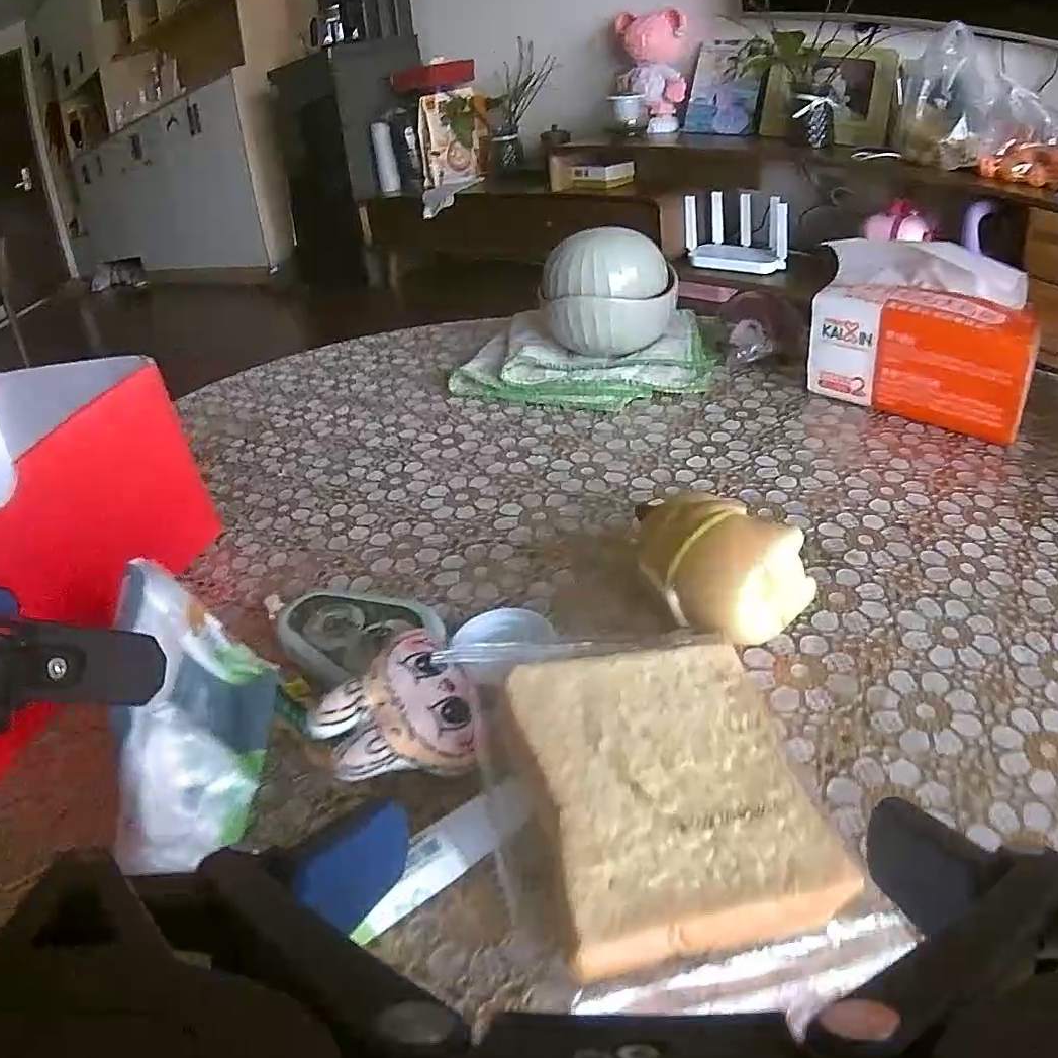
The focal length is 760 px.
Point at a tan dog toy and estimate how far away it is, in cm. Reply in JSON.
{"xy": [727, 571], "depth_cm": 25.0}
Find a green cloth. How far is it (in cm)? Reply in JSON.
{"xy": [518, 366], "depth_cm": 45.3}
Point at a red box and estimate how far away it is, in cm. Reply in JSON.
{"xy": [59, 475], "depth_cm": 25.3}
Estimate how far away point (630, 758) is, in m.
0.205
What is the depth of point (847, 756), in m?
0.238
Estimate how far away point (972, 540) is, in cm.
32.1
